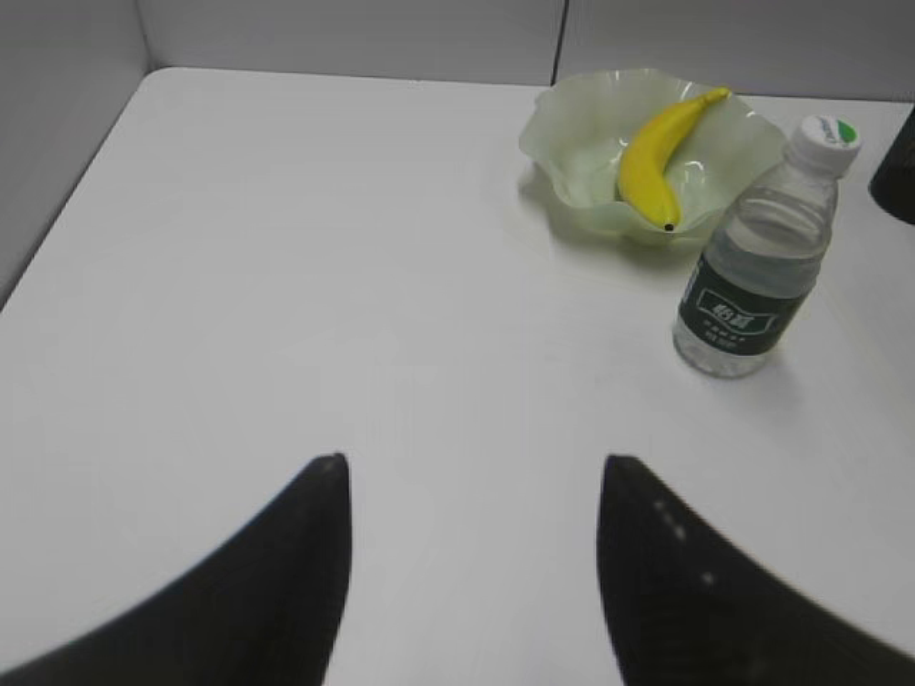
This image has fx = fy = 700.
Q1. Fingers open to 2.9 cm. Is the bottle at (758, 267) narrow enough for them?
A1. Nope

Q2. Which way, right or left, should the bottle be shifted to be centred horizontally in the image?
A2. Left

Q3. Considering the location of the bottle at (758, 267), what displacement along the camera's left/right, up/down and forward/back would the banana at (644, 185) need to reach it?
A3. 2.8 cm to the right; 7.1 cm down; 13.1 cm back

